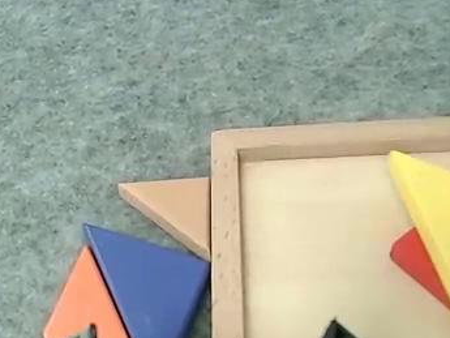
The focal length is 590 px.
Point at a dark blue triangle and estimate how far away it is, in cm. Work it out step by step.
Location: (155, 283)
Endpoints: (118, 313), (208, 274)
Size in the image = sqrt((208 - 118)**2 + (313 - 274)**2) = 98 px
Physical size ~ 3.2 cm
Distance from the camera = focal length * physical size / size in the image = 590 * 3.2 / 98 = 19.3 cm
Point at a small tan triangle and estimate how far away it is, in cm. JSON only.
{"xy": [176, 202], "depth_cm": 20.9}
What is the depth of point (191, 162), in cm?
22.4
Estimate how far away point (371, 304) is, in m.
0.184
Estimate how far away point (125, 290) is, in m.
0.196
